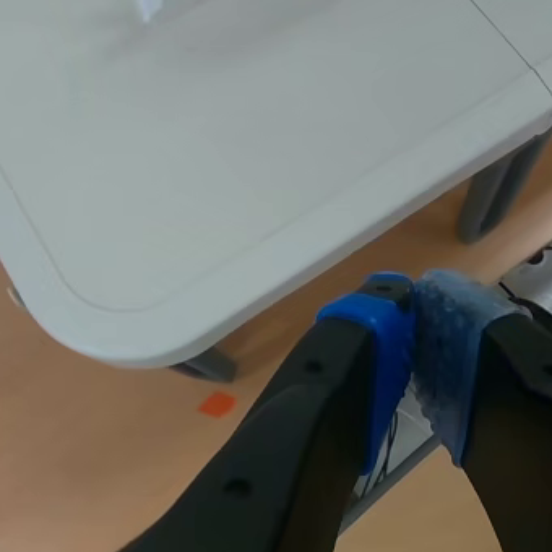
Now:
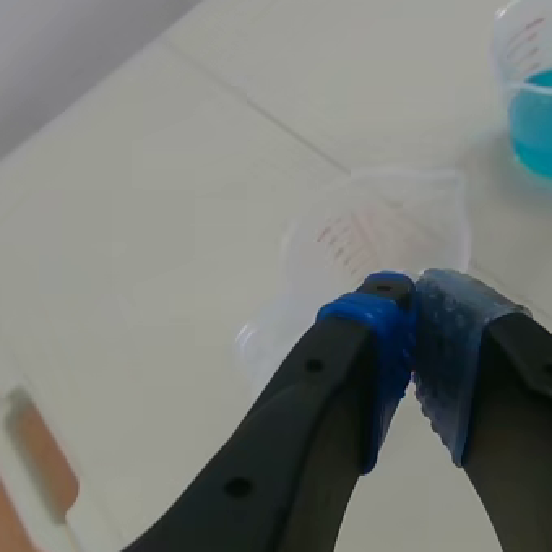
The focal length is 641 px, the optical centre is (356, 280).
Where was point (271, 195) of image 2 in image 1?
out of view
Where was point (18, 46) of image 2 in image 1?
out of view
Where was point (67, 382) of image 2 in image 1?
out of view
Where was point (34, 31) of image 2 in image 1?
out of view
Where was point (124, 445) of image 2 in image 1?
out of view
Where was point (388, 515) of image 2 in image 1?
[242, 113]
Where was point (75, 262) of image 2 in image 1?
out of view
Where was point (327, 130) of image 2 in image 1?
out of view
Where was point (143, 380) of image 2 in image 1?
out of view
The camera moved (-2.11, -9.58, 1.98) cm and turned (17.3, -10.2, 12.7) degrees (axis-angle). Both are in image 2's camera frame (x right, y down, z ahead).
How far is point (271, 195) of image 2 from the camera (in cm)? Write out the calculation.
In image 1: out of view, so can't triangulate
Depth ≈ 46.1 cm
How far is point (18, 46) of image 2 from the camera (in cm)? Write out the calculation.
In image 1: out of view, so can't triangulate
Depth ≈ 65.5 cm
